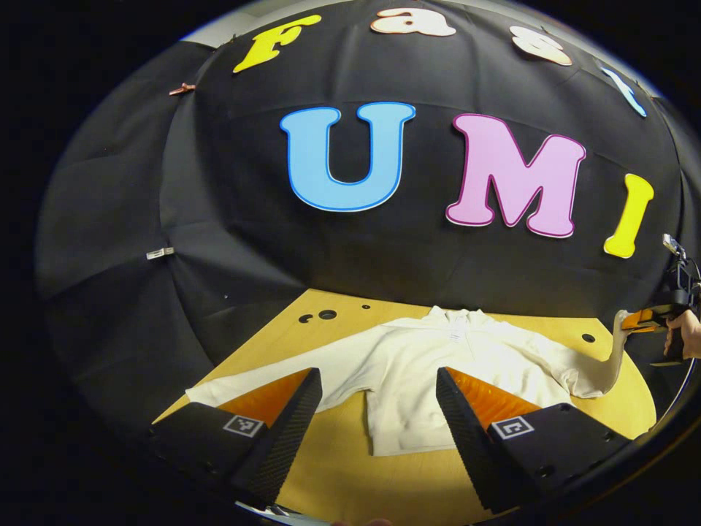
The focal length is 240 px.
- the spot at pixel 366,335 observed depth: 580 mm
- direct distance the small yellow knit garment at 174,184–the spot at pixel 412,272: Not found
- white long-sleeved garment (x, y): 419,372
- more remote of the spot at pixel 368,179 and the spot at pixel 399,383: The spot at pixel 368,179
